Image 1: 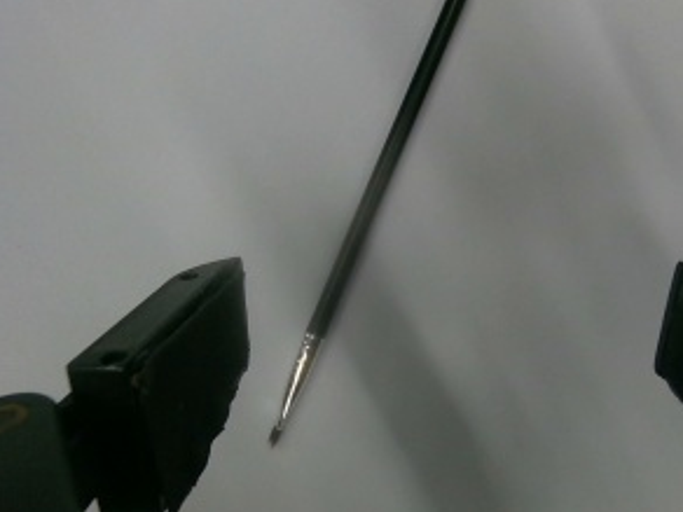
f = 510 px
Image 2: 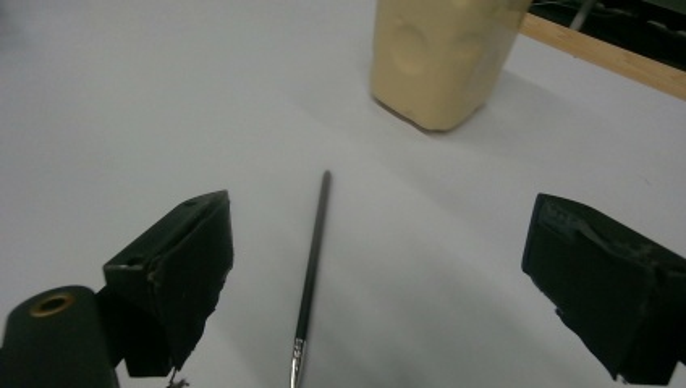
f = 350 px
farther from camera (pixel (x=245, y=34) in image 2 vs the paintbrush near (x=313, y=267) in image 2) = pixel (x=245, y=34) in image 2
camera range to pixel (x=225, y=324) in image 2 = 18.6 cm
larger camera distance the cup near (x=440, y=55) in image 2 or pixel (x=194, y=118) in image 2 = pixel (x=194, y=118) in image 2
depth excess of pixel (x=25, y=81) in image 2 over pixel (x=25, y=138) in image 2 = 4.0 cm
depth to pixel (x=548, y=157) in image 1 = 15.7 cm
